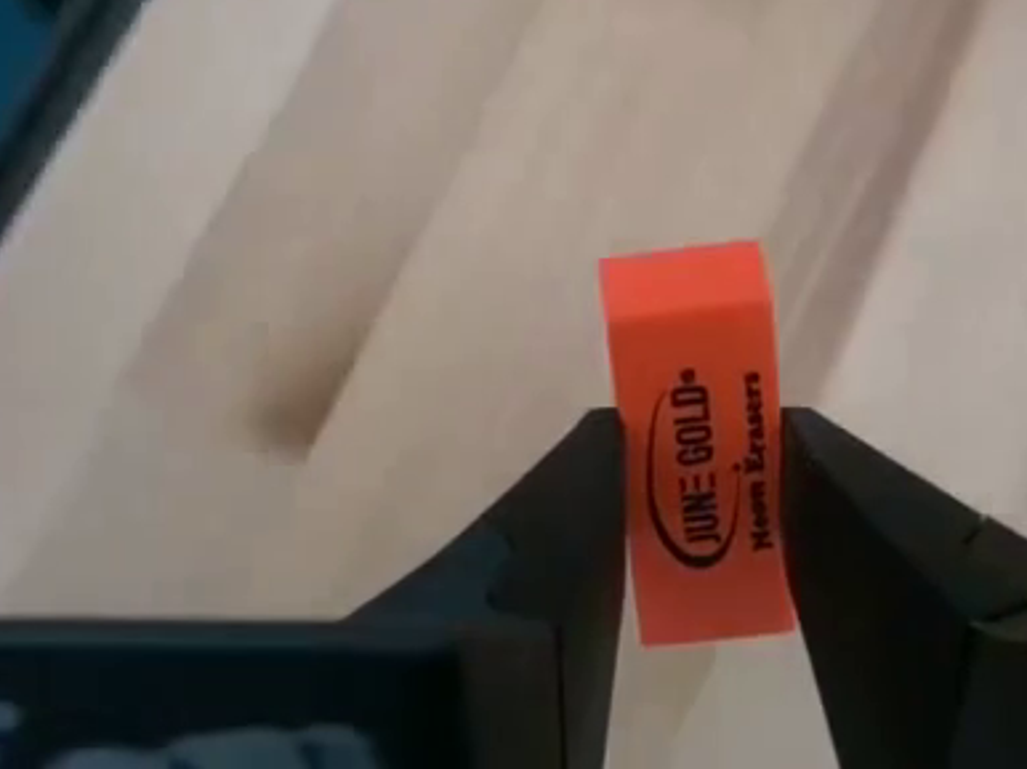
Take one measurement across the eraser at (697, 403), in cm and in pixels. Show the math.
True size ≈ 4.9 cm
Endpoints: (681, 251), (723, 638)
Size in the image = √((723 - 681)² + (638 - 251)²) = 389 px
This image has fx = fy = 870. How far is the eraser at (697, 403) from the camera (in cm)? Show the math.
Distance = focal length × true size / size in the image = 870 × 4.9 / 389 = 11.0 cm
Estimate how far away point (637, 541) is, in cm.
10.8
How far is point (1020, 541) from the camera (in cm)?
7.1
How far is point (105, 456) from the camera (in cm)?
18.6
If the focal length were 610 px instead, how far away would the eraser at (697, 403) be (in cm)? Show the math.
Distance = focal length × true size / size in the image = 610 × 4.9 / 389 = 7.7 cm
